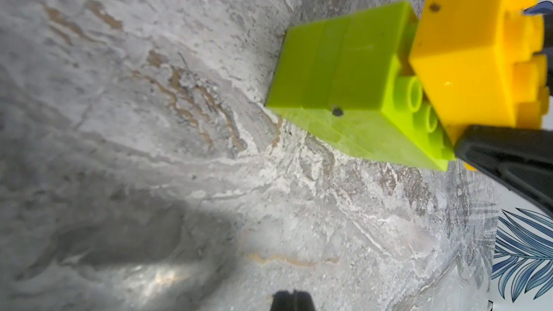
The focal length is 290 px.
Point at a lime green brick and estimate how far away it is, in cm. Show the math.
Pixel: (342, 71)
Endpoints: (285, 118), (421, 86)
Size in pixels = sqrt((421 - 285)**2 + (118 - 86)**2) = 140 px
True size ~ 4.8 cm
Depth = focal length * true size / size in pixels = 290 * 4.8 / 140 = 9.9 cm
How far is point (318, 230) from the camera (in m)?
0.138
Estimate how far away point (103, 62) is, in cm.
7.0
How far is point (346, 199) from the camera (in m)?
0.153
